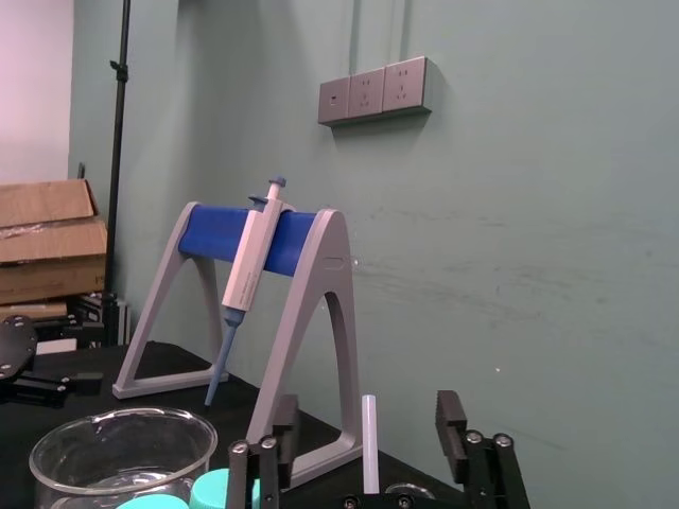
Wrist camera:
Work out how far the spot at [137, 204] is from the spot at [160, 57]. Use centimeters. Round it.
Answer: 55 centimetres
Depth-wise, the spot at [110, 253] or the spot at [154, 127]: which comes first?
Answer: the spot at [110, 253]
I'd like the distance from the camera to the spot at [224, 280]. Use centimeters. Round it.
Answer: 122 centimetres
If you measured straight from the spot at [316, 21] to the spot at [154, 127] with a ruler, what would you get in centimeters? Round it.
Answer: 87 centimetres
